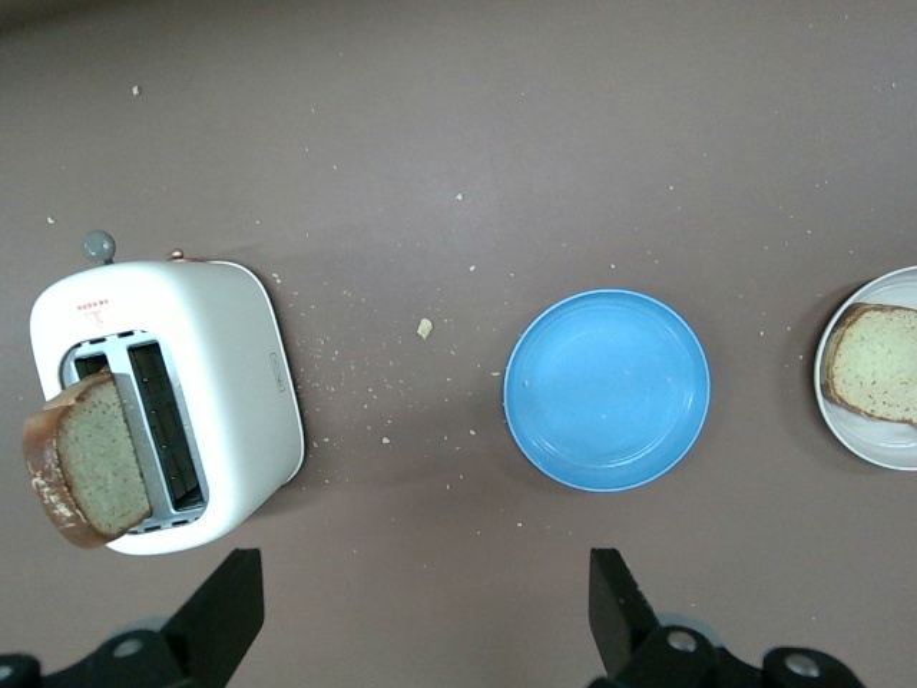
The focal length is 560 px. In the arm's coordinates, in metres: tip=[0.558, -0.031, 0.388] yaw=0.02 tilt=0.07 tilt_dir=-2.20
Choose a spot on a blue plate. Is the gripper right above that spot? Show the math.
Blue plate: pixel (606, 386)
Spot straight below the gripper: (470, 354)
Error right in the image ≈ 0.134 m
Error up in the image ≈ -0.034 m
Image right, in the arm's axes = (cos(yaw), sin(yaw)) = (cos(0.02), sin(0.02)) = (1.000, 0.020)
Image up, in the arm's axes = (-sin(yaw), cos(yaw)) = (-0.020, 1.000)
Move = error right * image right + error up * image up = 0.134 * (1.000, 0.020) + (-0.034) * (-0.020, 1.000) = (0.135, -0.031) m
Target = tip + move = (0.558, -0.031) + (0.135, -0.031) = (0.693, -0.062) m
Distance to move = sqrt(0.135^2 + (-0.031)^2) = 0.139 m
Lined up (within 0.02 m)? 0.139 >= 0.02, so no
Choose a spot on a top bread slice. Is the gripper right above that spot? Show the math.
Top bread slice: pixel (80, 457)
Spot straight below the gripper: (470, 354)
Error right in the image ≈ -0.246 m
Error up in the image ≈ -0.030 m
Image right, in the arm's axes = (cos(yaw), sin(yaw)) = (cos(0.02), sin(0.02)) = (1.000, 0.020)
Image up, in the arm's axes = (-sin(yaw), cos(yaw)) = (-0.020, 1.000)
Move = error right * image right + error up * image up = -0.246 * (1.000, 0.020) + (-0.030) * (-0.020, 1.000) = (-0.245, -0.035) m
Target = tip + move = (0.558, -0.031) + (-0.245, -0.035) = (0.313, -0.066) m
Distance to move = sqrt((-0.245)^2 + (-0.035)^2) = 0.247 m
Lined up (within 0.02 m)? 0.247 >= 0.02, so no
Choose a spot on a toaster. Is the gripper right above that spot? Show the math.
Toaster: pixel (186, 333)
Spot straight below the gripper: (470, 354)
Error right in the image ≈ -0.200 m
Error up in the image ≈ 0.043 m
Image right, in the arm's axes = (cos(yaw), sin(yaw)) = (cos(0.02), sin(0.02)) = (1.000, 0.020)
Image up, in the arm's axes = (-sin(yaw), cos(yaw)) = (-0.020, 1.000)
Move = error right * image right + error up * image up = -0.200 * (1.000, 0.020) + 0.043 * (-0.020, 1.000) = (-0.201, 0.039) m
Target = tip + move = (0.558, -0.031) + (-0.201, 0.039) = (0.357, 0.008) m
Distance to move = sqrt((-0.201)^2 + 0.039^2) = 0.205 m
Lined up (within 0.02 m)? 0.205 >= 0.02, so no
